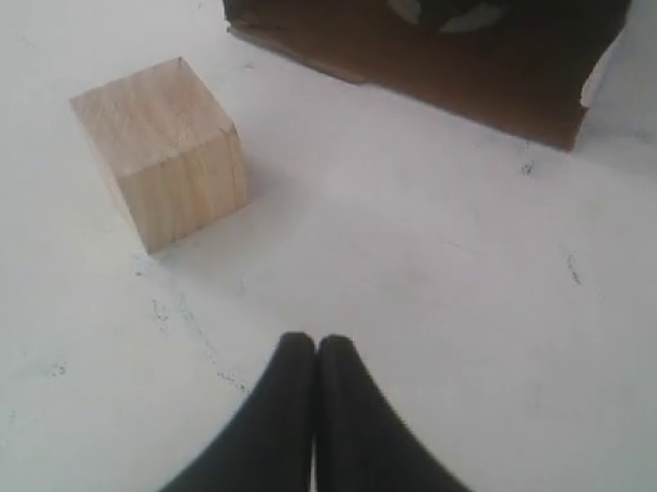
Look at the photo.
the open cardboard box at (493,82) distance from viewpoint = 15.6 in
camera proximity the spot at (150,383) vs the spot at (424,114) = the spot at (150,383)
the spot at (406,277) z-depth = 12.7 in
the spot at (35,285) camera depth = 12.6 in
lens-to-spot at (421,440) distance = 10.9 in
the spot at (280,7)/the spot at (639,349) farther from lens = the spot at (280,7)
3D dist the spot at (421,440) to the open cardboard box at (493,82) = 9.1 in
